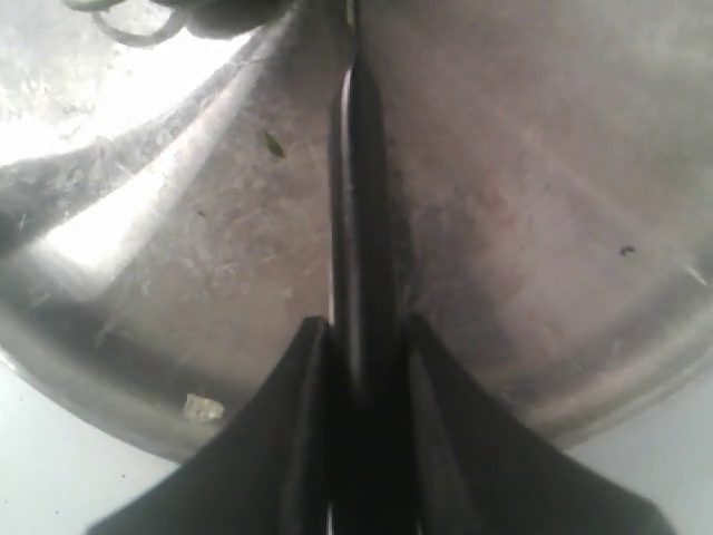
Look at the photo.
From this vantage point, how far off is point [439, 359]? Measure in inches. Answer: roughly 3.7 in
Depth to point [104, 158], please. Measure in inches. Answer: roughly 5.5 in
Judging from the image, how far is point [286, 245] from point [481, 91]? Measure in inches. Answer: roughly 2.4 in
